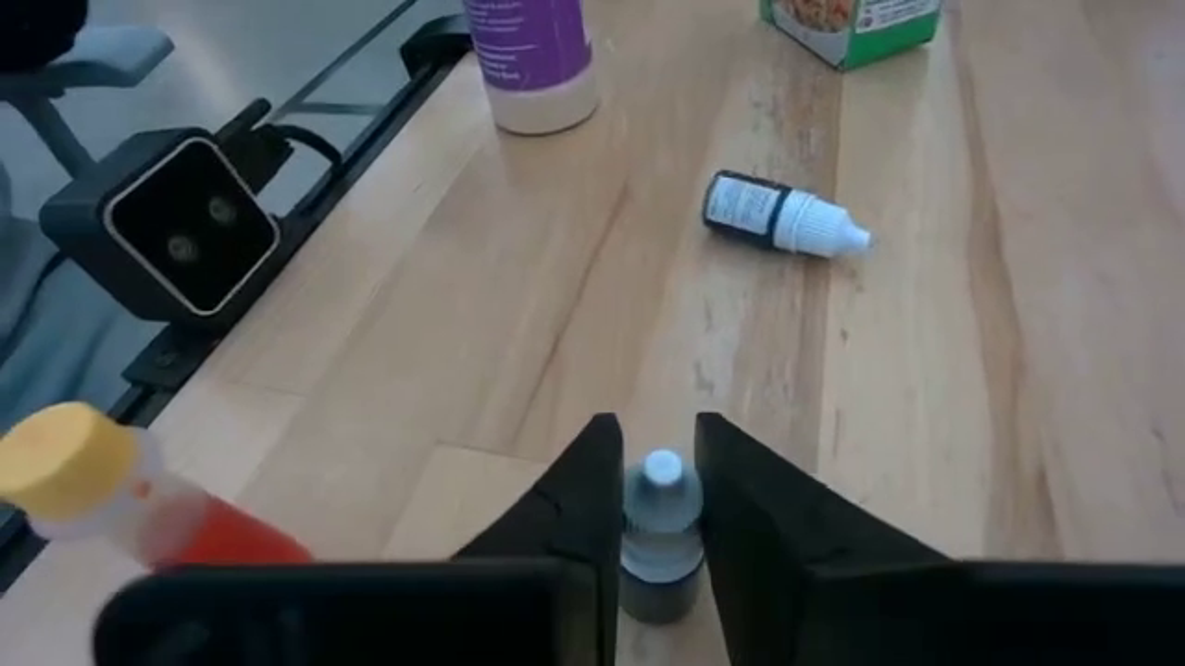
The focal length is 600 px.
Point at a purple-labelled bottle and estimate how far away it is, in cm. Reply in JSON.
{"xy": [528, 54], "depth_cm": 22.2}
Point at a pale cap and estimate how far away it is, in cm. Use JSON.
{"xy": [660, 478], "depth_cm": 9.3}
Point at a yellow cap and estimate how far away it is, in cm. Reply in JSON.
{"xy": [67, 459], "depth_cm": 8.9}
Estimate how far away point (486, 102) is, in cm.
27.4
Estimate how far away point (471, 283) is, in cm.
19.7
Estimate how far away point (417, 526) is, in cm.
14.4
